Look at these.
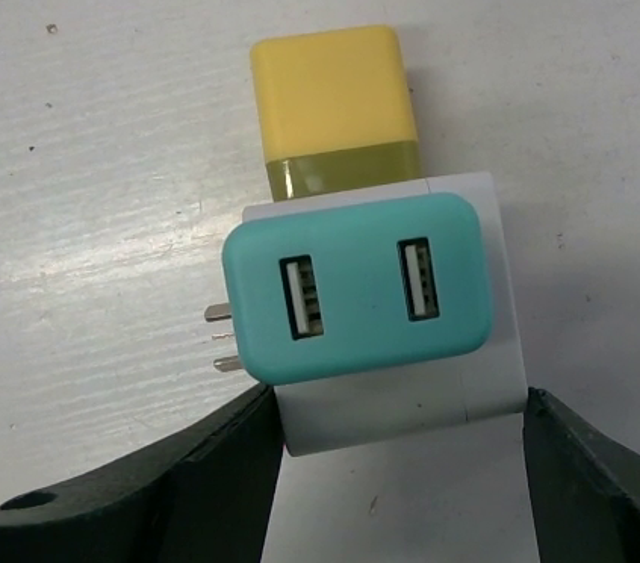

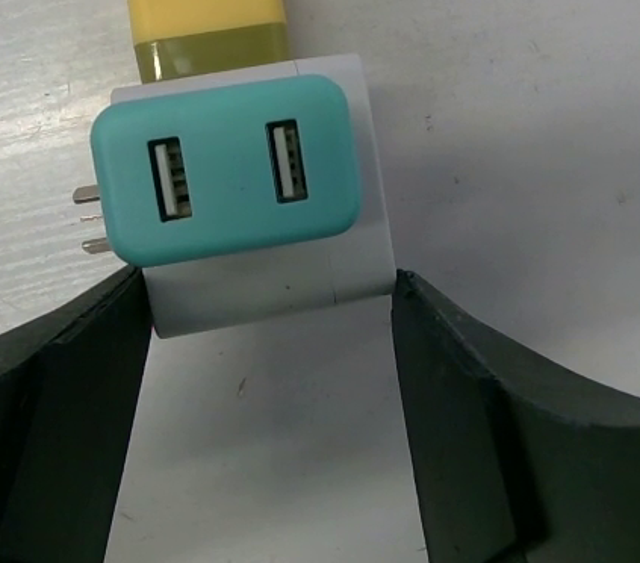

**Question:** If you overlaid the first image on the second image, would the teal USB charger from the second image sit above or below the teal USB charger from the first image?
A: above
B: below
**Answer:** A

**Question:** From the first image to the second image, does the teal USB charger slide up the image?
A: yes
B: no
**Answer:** A

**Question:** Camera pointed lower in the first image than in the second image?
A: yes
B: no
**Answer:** B

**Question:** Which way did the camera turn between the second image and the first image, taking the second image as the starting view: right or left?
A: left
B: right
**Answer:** A

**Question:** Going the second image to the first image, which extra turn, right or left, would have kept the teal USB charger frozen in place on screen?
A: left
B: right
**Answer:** B

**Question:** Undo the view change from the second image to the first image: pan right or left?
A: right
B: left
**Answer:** A

